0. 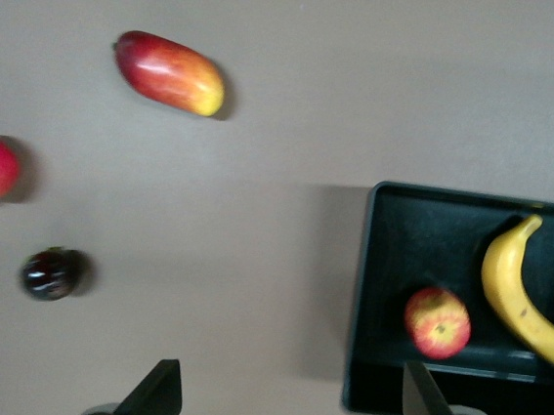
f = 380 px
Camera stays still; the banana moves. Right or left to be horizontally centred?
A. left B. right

A

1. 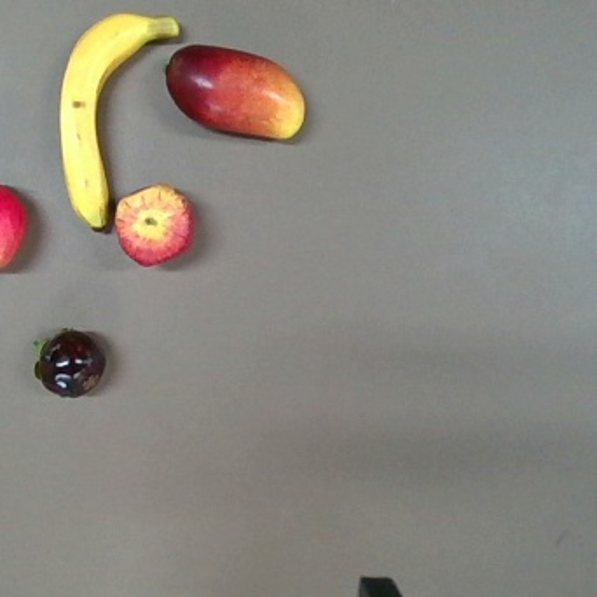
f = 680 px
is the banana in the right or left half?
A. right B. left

B

